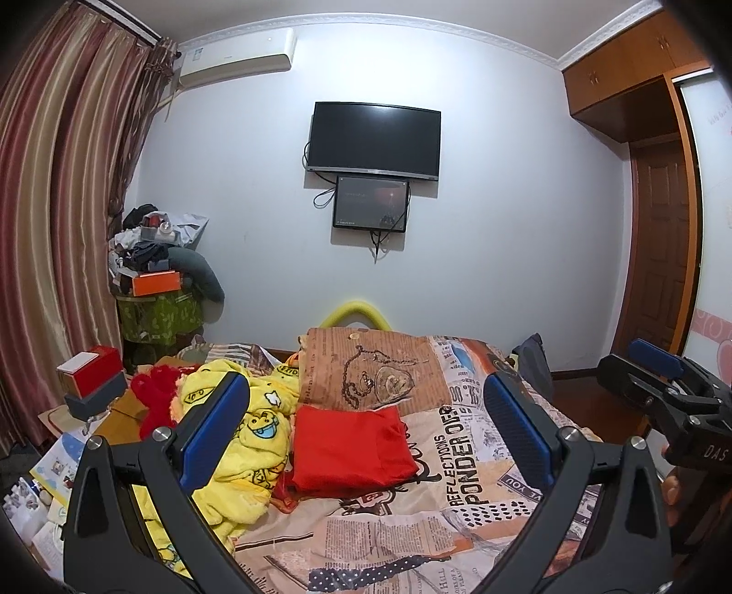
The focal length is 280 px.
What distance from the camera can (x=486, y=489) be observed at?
1.196 feet

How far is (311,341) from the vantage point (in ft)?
2.601

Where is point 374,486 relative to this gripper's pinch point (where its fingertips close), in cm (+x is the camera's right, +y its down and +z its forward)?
(1.4, 29.7, 27.3)

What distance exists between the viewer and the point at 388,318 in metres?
1.643

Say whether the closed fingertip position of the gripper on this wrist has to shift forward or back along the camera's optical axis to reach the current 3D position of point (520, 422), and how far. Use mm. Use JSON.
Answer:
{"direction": "back", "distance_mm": 44}

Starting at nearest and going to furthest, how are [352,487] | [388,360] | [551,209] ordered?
[352,487] < [388,360] < [551,209]

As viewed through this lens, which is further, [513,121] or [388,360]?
[513,121]

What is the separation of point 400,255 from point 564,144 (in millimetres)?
1469

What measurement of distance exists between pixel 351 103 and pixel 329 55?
18.10 inches

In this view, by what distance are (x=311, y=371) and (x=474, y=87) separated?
183.6cm

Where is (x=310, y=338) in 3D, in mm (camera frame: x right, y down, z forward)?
(-165, 130, 815)

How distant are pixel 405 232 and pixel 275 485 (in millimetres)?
1384

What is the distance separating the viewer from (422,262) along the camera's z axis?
1573mm

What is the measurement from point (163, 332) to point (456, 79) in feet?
7.334

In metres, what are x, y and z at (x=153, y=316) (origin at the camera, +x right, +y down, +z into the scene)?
(-1.087, 0.115, 1.131)

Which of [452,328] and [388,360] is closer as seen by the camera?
[388,360]

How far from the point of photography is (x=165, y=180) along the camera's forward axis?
4.644 ft

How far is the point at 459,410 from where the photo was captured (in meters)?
0.610

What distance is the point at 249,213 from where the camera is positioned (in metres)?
1.493

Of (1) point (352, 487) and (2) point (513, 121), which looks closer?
(1) point (352, 487)

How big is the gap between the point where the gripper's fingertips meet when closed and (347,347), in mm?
692

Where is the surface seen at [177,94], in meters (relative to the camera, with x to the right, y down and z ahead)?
(-1.353, -1.434, 1.269)

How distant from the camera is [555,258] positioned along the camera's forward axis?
5.155 ft

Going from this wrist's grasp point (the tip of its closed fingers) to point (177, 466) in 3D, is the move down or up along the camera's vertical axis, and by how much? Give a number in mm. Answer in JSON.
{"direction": "down", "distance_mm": 23}

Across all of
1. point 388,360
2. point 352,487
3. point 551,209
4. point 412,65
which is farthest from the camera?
point 551,209

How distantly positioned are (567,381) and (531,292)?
860 millimetres

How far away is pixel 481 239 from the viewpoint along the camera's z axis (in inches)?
60.83
